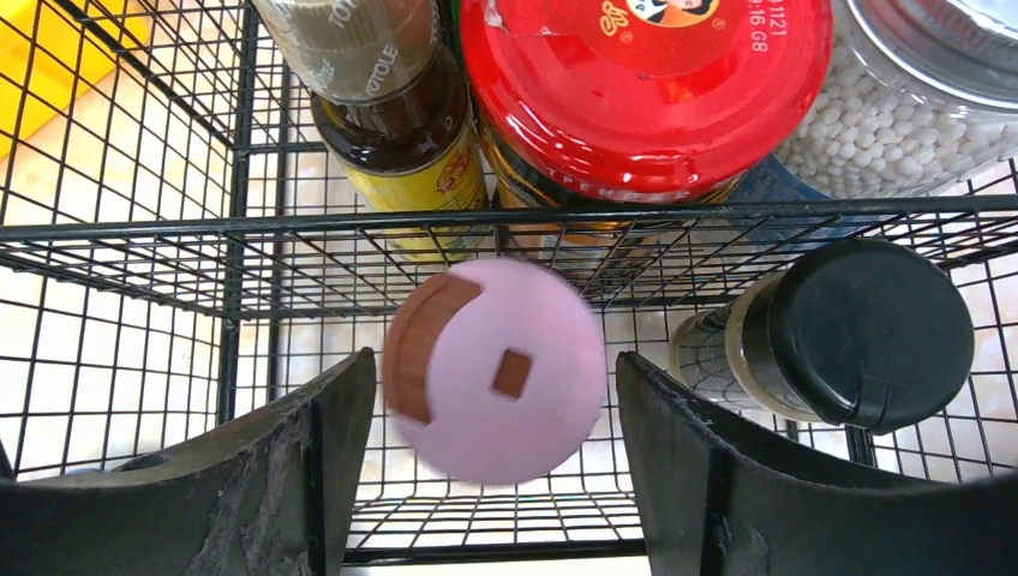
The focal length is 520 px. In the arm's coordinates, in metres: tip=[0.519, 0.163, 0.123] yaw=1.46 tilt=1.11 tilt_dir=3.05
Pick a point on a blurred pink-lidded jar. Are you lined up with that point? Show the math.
Blurred pink-lidded jar: pixel (540, 420)
Where the gripper would land if lowered vertically: (495, 362)
Offset right in the image ~ 0.010 m
Offset up in the image ~ -0.016 m
Image right, in the arm's axes = (cos(yaw), sin(yaw)) = (cos(1.46), sin(1.46)) = (0.111, 0.994)
Image up, in the arm's axes = (-sin(yaw), cos(yaw)) = (-0.994, 0.111)
Move = offset right * image right + offset up * image up = 0.010 * (0.111, 0.994) + (-0.016) * (-0.994, 0.111) = (0.017, 0.008) m
Target = tip + move = (0.519, 0.163) + (0.017, 0.008) = (0.536, 0.171) m
Length of the move = sqrt(0.017**2 + 0.008**2) = 0.019 m
Lined up (within 0.02 m)? 0.019 < 0.02, so yes
